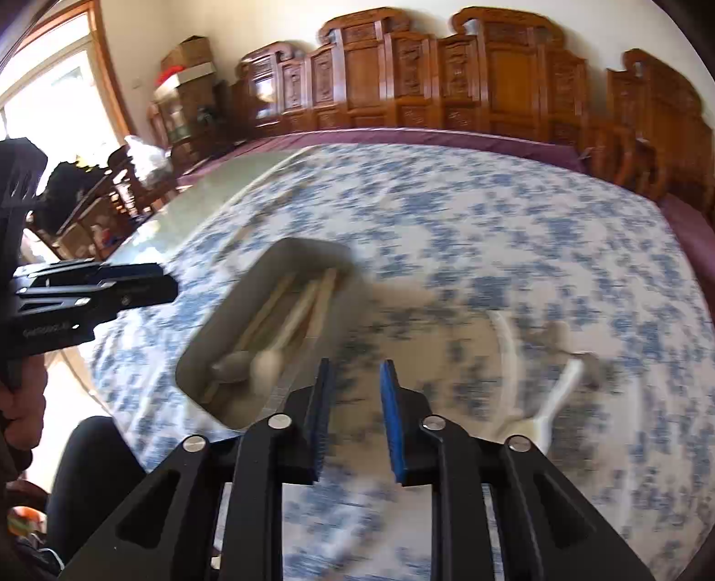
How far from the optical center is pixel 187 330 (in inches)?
12.51

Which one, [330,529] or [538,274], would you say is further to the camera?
[538,274]

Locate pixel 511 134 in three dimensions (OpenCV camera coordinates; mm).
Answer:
(658, -671, 939)

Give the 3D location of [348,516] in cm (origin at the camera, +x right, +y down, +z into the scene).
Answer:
(-0.6, 16.6, 15.8)

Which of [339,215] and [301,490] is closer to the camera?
[301,490]

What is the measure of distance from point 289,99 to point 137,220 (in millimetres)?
1073

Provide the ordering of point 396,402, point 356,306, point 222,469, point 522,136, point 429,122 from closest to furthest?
point 222,469, point 396,402, point 356,306, point 522,136, point 429,122

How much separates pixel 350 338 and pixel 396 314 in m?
0.052

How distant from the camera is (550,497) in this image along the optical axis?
0.143 feet

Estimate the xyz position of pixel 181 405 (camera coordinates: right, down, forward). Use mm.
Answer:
(-190, 123, 241)

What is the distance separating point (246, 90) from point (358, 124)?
0.906 m

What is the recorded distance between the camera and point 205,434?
21.7 cm

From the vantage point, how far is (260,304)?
31.2 cm

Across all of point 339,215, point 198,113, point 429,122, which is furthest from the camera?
point 198,113

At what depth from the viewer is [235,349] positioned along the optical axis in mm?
280

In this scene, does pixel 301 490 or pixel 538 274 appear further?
pixel 538 274

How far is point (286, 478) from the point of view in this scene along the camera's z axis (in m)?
0.062

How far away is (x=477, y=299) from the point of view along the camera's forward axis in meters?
0.277

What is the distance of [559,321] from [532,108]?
111.8cm

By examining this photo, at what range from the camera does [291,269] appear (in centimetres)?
34.6

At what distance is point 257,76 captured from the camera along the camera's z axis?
133.5 centimetres

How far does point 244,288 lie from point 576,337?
35.5 centimetres

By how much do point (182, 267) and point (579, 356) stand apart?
0.577m
